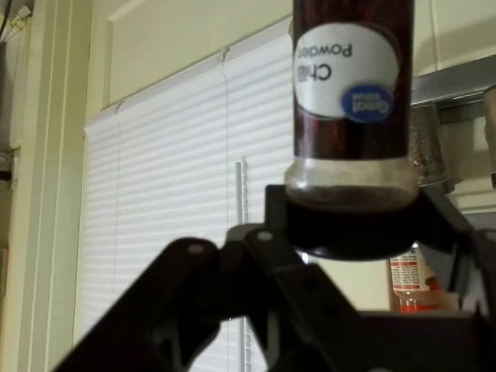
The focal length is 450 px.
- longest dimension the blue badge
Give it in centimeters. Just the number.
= 1.7
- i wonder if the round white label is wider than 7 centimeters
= no
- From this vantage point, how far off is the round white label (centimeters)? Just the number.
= 13.8
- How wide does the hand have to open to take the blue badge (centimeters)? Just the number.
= 1.2
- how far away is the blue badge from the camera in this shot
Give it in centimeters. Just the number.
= 13.8
